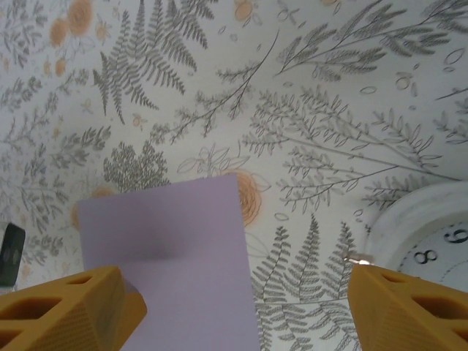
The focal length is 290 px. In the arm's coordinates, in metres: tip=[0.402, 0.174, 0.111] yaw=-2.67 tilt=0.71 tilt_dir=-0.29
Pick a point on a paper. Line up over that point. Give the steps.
Paper: at (174, 238)
Where the gripper would land: (318, 232)
Offset right in the image: about -0.114 m
Offset up in the image: about -0.015 m
Image right, in the arm's axes = (cos(yaw), sin(yaw)) = (cos(-2.67), sin(-2.67)) = (-0.891, -0.454)
Image up, in the arm's axes = (-sin(yaw), cos(yaw)) = (0.454, -0.891)
Move = offset right * image right + offset up * image up = -0.114 * (-0.891, -0.454) + (-0.015) * (0.454, -0.891) = (0.095, 0.065) m
New position = tip + move = (0.402, 0.174) + (0.095, 0.065) = (0.497, 0.239) m
Length of the move = sqrt(0.095^2 + 0.065^2) = 0.115 m
Lined up to begin with (within 0.02 m)? 0.115 >= 0.02, so no
